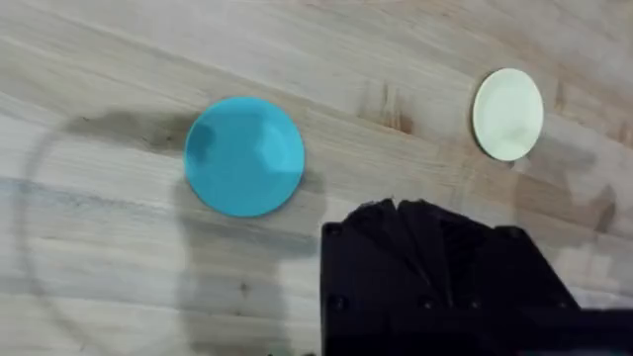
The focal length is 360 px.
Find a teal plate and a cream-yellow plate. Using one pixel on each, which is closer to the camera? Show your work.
Teal plate: at (244, 153), depth ~ 34.7 cm
Cream-yellow plate: at (508, 100), depth ~ 45.5 cm
Depths: 34.7 < 45.5
Answer: teal plate
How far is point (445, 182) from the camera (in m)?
0.439
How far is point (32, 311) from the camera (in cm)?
29.8
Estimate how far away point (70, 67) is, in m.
0.299
